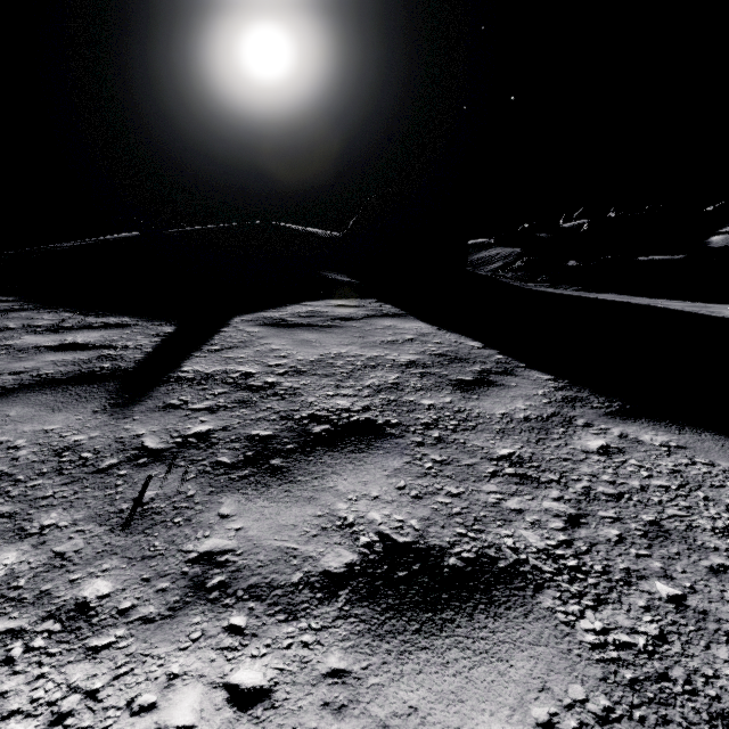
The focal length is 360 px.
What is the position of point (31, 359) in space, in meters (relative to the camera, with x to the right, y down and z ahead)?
(-3.06, -0.05, 3.35)

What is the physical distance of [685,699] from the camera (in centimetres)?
90

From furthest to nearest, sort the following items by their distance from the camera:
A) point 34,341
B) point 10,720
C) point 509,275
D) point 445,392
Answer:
point 509,275 → point 34,341 → point 445,392 → point 10,720

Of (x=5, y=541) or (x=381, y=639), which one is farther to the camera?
(x=5, y=541)

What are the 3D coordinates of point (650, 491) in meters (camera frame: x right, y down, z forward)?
(1.34, 0.59, 1.71)

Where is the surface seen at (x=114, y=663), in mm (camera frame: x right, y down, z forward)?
(-666, 797, 971)

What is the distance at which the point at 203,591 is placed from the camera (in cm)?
120

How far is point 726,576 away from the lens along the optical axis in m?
1.26

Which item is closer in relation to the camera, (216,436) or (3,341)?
(216,436)

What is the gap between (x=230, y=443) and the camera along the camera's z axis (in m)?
2.04

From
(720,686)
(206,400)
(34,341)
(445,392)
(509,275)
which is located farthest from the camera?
(509,275)

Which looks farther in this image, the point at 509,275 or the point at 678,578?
the point at 509,275

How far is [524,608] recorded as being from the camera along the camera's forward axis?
1140 millimetres

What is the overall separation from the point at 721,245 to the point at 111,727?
60572 mm

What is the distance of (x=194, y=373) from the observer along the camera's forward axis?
310 centimetres

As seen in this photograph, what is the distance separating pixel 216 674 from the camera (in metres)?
0.94

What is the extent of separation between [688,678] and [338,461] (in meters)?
1.40

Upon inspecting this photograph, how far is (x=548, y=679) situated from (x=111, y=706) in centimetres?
108

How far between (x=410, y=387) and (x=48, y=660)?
7.76ft

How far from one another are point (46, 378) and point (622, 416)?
4327 millimetres

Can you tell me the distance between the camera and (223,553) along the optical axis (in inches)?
52.7

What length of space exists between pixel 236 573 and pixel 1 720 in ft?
1.91

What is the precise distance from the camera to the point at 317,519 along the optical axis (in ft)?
4.93
